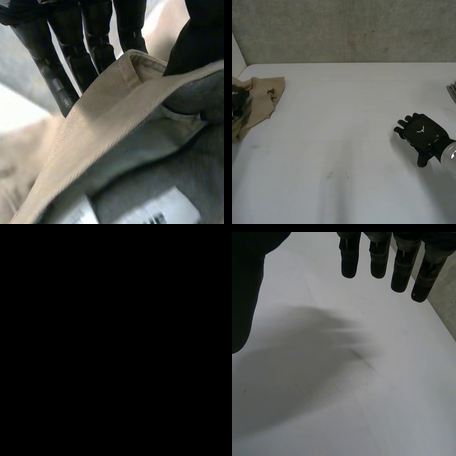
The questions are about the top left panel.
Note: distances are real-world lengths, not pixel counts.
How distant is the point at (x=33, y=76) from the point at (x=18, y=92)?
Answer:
roughly 2.3 inches
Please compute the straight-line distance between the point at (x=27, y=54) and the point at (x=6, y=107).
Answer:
Estimated: 6.0 inches.
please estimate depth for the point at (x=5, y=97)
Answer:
I'd estimate 19.6 inches.
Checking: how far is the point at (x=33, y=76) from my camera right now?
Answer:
Depth: 20.3 inches.
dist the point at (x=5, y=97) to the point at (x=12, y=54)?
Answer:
roughly 4.4 inches
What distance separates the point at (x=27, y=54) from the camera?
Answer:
Estimated at 19.4 inches.
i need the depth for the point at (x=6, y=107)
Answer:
19.9 inches.
